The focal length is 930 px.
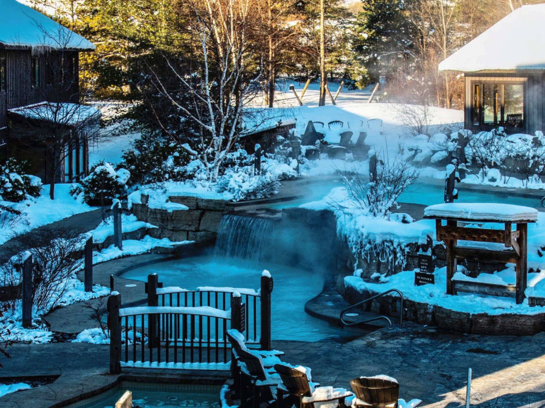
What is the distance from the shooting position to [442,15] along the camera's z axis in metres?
52.2

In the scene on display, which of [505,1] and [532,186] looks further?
[505,1]

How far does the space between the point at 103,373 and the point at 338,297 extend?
6.23m

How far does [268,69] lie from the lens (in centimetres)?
4825

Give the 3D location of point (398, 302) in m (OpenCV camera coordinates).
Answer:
(2.12, 1.66, 15.59)

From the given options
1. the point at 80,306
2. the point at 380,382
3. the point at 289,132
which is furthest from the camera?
the point at 289,132

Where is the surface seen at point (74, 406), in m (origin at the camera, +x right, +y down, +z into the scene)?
(-2.52, 2.58, 11.74)

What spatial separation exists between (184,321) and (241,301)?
1142 millimetres

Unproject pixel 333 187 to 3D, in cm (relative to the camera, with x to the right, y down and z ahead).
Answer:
(183, -49, 2809)

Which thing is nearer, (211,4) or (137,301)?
(137,301)

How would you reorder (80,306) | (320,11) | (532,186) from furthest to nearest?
1. (320,11)
2. (532,186)
3. (80,306)

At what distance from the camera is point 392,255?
17.0 metres

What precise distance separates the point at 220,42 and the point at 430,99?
2541 cm

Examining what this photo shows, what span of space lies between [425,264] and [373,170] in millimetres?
6458

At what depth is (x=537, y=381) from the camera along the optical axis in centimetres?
1200

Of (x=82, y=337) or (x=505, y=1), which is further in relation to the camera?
(x=505, y=1)

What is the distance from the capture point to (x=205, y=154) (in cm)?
2820

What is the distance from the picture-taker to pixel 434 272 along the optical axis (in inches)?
633

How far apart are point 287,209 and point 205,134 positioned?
10311mm

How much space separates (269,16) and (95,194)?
61.9 feet

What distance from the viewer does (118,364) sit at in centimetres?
1276

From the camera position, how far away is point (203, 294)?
58.8 ft

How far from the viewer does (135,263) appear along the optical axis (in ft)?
73.0
